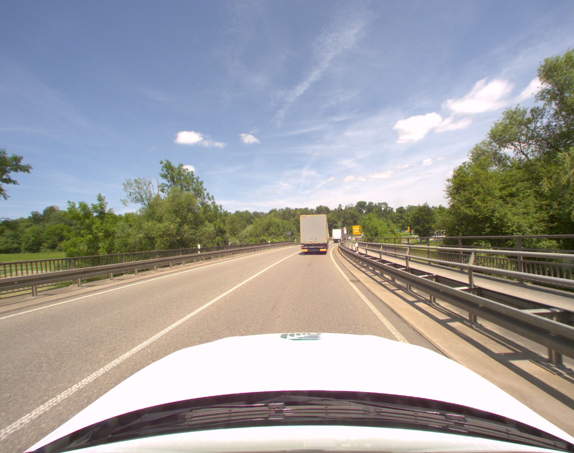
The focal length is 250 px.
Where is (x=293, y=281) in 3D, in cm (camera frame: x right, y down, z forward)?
(23, 198, 894)

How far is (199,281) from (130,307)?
3625 mm

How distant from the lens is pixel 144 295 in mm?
7328

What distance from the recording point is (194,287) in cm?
835

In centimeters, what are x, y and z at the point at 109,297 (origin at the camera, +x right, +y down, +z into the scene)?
(-499, 198, 718)

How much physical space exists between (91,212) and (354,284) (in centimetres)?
2325

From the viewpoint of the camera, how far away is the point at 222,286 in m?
8.31

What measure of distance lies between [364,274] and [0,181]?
17113mm

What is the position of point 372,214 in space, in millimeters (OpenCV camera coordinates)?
(20759, -2739, 60155)

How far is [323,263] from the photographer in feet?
50.5

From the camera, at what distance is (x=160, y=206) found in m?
24.5

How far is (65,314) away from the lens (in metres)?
5.49

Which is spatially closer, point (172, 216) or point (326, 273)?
point (326, 273)

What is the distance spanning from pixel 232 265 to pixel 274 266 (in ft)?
8.82

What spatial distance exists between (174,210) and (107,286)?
18339 millimetres

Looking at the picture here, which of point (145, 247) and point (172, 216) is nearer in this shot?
point (172, 216)

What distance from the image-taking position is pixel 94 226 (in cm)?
2123

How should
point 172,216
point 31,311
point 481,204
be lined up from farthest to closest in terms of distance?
1. point 172,216
2. point 481,204
3. point 31,311

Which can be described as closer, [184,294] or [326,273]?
[184,294]

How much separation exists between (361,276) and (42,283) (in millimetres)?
9772

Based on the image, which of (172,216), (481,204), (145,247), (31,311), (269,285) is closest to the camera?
(31,311)

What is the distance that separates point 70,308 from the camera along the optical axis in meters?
5.97

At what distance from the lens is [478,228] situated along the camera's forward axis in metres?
14.0
